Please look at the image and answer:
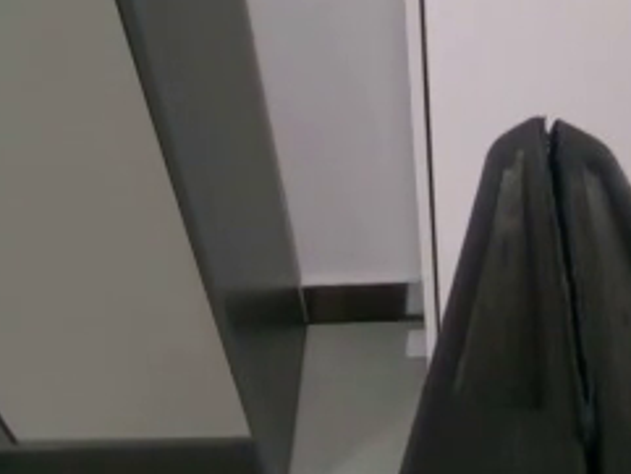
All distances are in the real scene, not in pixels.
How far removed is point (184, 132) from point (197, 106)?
4.5 centimetres

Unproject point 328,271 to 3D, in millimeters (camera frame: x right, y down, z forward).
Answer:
(22, 48, 1276)

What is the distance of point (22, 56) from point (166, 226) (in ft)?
0.61

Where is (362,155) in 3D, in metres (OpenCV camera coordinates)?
(0.061, -0.104, 1.110)

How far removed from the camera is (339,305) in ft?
4.25

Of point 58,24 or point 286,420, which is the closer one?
point 58,24

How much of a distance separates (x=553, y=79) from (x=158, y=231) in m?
0.36

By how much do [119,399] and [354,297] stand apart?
0.41 m

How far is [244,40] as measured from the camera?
956 millimetres

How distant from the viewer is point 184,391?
956 millimetres

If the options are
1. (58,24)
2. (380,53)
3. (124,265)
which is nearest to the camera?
(58,24)

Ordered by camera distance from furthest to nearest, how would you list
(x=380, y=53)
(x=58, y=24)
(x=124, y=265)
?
(x=380, y=53) > (x=124, y=265) > (x=58, y=24)

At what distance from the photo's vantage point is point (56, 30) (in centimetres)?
63.7

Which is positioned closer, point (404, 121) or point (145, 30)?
point (145, 30)

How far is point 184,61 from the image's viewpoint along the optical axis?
73.4cm

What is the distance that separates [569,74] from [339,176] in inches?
21.21

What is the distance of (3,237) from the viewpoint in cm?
80.3

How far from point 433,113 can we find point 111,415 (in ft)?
1.76

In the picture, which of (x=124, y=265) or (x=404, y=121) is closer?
(x=124, y=265)

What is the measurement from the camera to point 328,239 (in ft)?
4.03

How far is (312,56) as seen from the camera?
100.5 centimetres

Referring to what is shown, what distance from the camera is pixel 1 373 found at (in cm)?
95.7

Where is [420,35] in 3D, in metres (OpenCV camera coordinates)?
(0.074, -0.143, 0.605)
